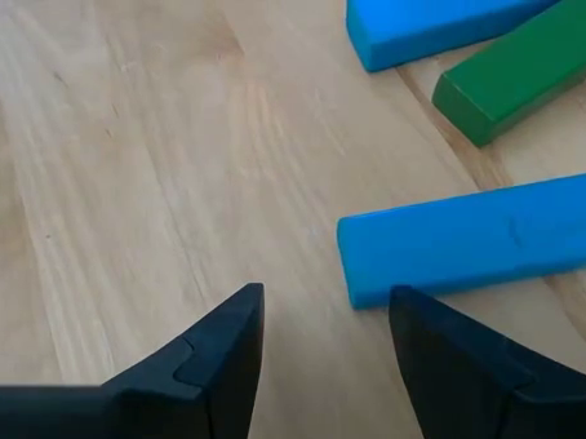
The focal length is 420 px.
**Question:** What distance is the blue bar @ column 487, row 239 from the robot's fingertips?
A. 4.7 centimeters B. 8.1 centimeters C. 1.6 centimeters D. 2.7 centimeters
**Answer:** A

